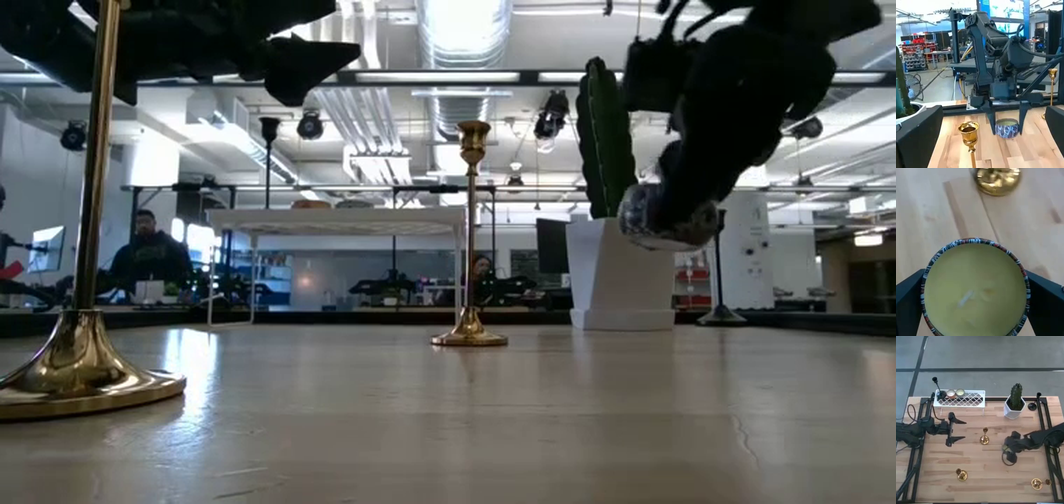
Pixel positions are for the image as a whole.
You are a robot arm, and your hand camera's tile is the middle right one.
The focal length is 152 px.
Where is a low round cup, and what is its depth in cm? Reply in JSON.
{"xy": [974, 287], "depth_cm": 8.8}
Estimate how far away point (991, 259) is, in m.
0.09
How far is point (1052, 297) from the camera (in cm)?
7.0
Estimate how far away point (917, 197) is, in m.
0.22
